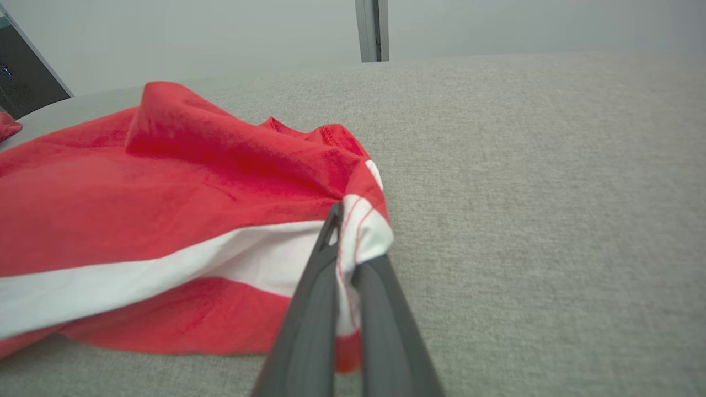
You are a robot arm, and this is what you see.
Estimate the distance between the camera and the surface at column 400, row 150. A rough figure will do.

0.18m

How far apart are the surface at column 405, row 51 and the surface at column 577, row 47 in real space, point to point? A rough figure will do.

0.33m

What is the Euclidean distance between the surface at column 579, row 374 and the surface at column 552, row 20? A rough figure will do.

0.62m

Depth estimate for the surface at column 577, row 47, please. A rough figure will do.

0.50m

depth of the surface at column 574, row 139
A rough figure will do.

0.17m

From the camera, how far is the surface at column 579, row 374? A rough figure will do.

0.09m

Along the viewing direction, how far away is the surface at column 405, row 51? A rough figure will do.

0.57m

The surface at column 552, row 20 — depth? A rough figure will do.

0.48m

